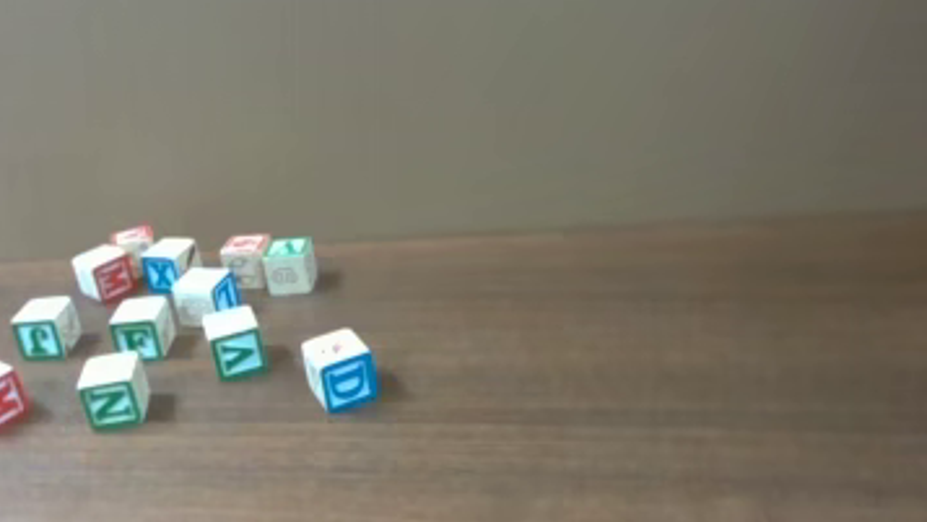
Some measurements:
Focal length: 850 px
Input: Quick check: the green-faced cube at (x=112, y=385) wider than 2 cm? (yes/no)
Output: yes
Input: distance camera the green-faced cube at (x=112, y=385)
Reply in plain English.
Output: That's 45.8 cm.
